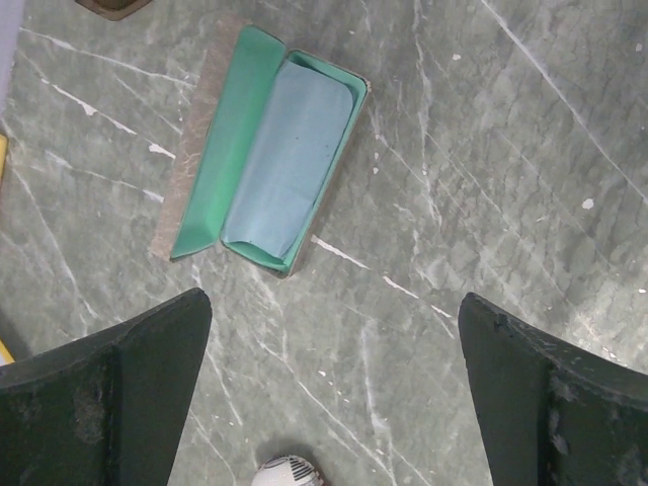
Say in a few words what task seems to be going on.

Handling an open glasses case

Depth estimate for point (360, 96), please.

30.1 centimeters

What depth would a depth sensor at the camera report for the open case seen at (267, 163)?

33.1 centimeters

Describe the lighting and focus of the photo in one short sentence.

The lighting is soft and fairly even, and the scene is mostly in focus.

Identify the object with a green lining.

It looks like an open glasses case with a folded cloth inside.

